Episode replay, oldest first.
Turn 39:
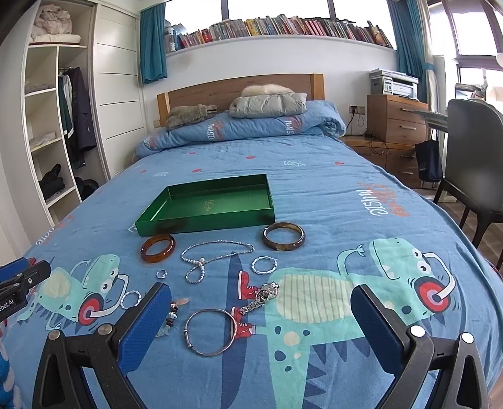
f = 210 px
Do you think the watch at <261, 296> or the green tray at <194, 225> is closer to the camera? The watch.
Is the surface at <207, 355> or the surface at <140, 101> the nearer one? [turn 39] The surface at <207, 355>.
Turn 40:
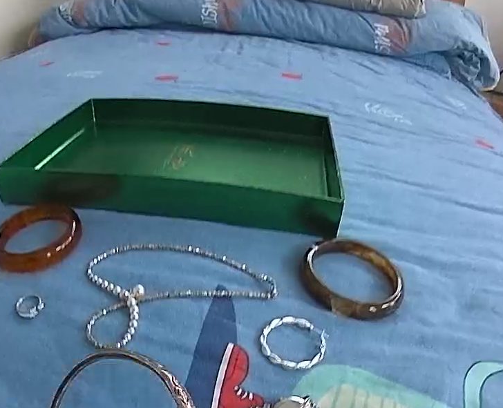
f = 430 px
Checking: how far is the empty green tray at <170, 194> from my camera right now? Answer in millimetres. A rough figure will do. 331 mm.
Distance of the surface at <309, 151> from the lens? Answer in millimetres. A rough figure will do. 483 mm.
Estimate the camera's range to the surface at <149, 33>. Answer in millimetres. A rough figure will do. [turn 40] 1313 mm.
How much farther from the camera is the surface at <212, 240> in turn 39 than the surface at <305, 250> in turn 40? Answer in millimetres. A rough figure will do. 69 mm.
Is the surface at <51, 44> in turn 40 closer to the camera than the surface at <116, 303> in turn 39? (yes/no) No.
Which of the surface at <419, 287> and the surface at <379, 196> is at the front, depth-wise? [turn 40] The surface at <419, 287>.
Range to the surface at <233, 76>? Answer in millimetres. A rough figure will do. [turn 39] 1696 mm.
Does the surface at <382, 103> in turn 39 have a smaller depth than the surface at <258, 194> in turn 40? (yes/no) No.
